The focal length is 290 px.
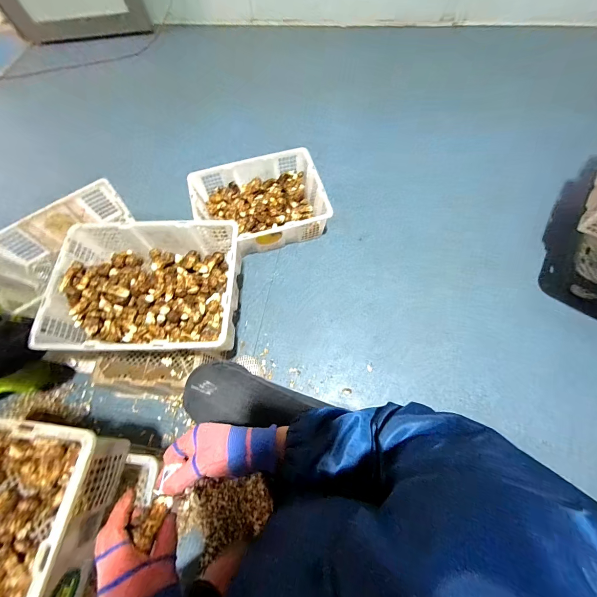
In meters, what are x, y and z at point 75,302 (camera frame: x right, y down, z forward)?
(-0.594, 0.010, 0.783)

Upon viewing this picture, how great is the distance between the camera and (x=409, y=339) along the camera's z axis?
1008mm

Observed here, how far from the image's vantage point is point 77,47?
5.219 ft

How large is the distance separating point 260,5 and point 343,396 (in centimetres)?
232.3

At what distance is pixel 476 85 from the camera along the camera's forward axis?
6.339 feet

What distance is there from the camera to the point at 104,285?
0.815 metres

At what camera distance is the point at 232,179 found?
111.8cm

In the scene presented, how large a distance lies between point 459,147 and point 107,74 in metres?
2.256

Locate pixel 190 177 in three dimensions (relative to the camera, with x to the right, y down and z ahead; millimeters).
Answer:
(-412, -464, 1102)

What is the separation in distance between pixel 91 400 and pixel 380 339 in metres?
0.960

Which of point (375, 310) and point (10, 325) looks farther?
point (375, 310)

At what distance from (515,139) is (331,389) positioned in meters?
2.102

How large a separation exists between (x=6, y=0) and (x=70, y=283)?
5.751 ft

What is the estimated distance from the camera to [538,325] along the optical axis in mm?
1035

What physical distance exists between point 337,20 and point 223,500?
9.116 feet

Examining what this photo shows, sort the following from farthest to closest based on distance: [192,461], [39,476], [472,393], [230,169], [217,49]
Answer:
1. [217,49]
2. [230,169]
3. [472,393]
4. [39,476]
5. [192,461]

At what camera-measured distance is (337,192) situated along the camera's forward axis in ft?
4.086

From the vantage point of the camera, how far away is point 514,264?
1.156 meters

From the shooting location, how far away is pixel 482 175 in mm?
1998

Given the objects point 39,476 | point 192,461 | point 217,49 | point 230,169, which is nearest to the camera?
point 192,461

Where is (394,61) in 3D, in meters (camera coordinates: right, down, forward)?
(0.714, -1.764, 2.096)

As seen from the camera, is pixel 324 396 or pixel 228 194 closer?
pixel 324 396

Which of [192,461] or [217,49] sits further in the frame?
[217,49]
